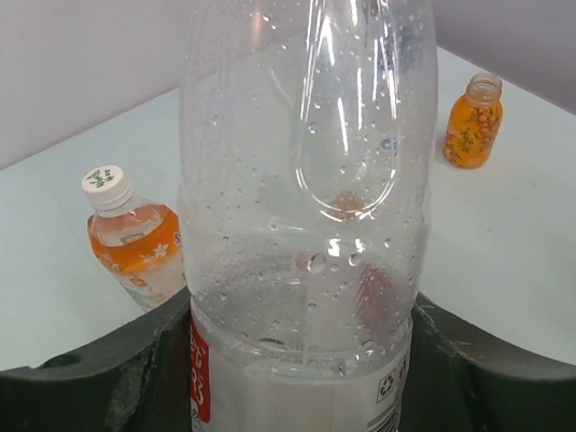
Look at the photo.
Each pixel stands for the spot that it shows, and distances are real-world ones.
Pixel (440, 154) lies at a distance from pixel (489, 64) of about 316 millimetres.
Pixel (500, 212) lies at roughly 514 millimetres from the camera.
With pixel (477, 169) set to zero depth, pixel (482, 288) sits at -113 millimetres.
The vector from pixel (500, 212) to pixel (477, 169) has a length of 78 millimetres.
